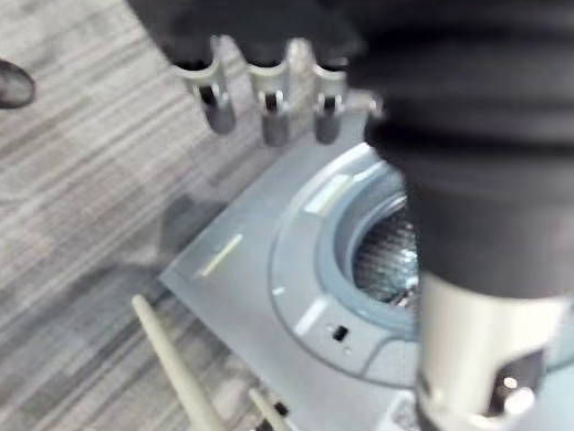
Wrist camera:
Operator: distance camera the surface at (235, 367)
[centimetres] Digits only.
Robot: 80.1
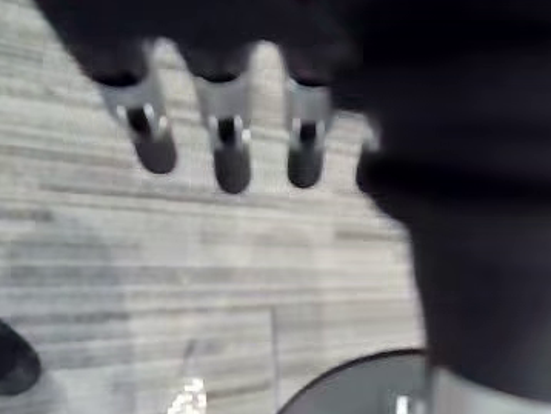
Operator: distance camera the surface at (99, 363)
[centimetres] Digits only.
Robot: 53.6
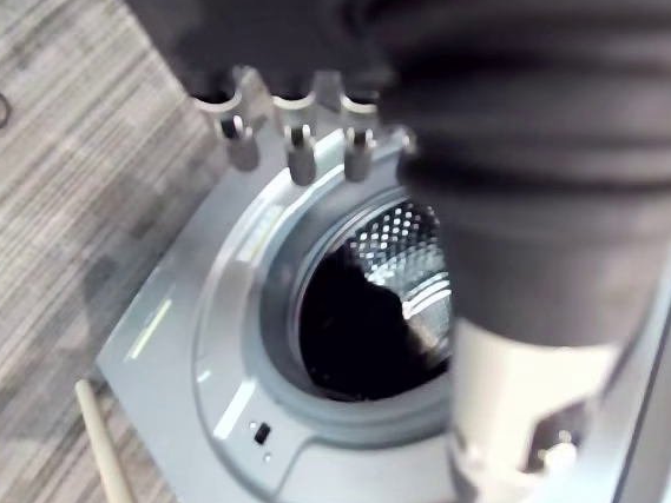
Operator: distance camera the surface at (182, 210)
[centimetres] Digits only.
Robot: 64.3
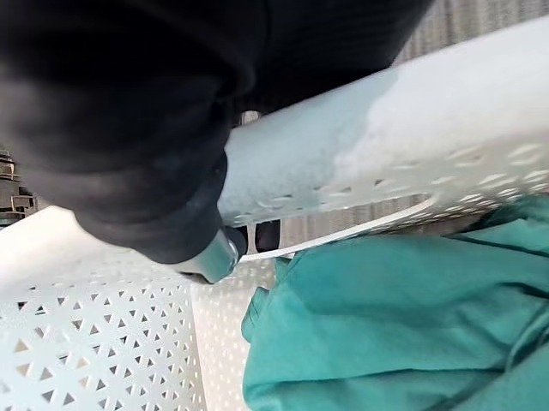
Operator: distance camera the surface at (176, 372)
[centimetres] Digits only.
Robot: 23.7
